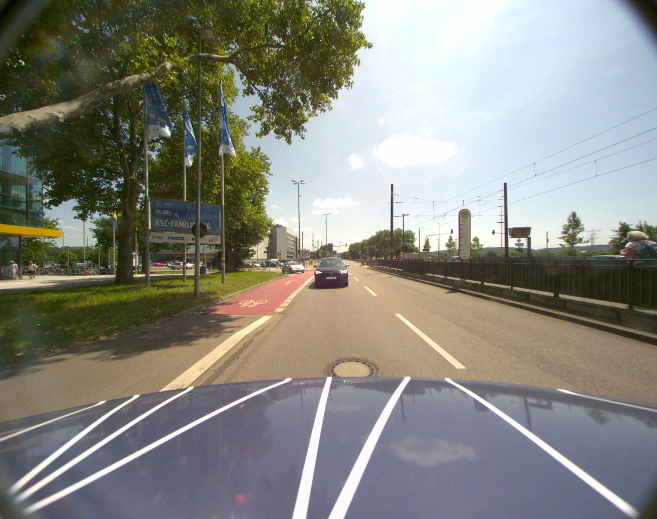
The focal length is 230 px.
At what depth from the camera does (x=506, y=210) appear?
23422 millimetres

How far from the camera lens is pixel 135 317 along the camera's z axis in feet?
20.3

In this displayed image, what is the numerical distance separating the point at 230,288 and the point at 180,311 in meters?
4.88

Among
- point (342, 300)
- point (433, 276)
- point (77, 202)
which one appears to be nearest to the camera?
point (342, 300)

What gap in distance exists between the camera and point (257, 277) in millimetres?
18488

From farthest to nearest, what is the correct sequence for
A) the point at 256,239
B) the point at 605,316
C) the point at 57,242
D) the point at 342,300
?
the point at 57,242 > the point at 256,239 > the point at 342,300 > the point at 605,316

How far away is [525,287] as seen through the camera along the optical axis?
667 cm

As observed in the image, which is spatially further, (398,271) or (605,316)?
(398,271)

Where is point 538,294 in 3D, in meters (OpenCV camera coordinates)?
(5.67, 0.87, 6.26)

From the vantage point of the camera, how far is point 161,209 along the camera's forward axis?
10.9 meters

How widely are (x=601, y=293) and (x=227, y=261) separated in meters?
30.3

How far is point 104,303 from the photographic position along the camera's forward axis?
7.80 metres

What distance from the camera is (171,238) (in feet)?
36.5

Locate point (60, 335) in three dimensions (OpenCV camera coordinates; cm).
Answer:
(-527, 144, 452)

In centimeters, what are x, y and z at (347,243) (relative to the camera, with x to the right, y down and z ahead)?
(544, -580, 7209)

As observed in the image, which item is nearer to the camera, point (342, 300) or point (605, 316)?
point (605, 316)

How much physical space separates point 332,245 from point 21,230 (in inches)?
2362

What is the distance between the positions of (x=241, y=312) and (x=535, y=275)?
8.76 metres

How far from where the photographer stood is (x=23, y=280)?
73.2 feet

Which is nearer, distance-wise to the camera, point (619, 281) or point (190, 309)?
point (619, 281)

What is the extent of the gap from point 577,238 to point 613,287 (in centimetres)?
4435

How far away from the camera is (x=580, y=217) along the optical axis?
115ft

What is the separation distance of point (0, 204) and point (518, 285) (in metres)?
53.1
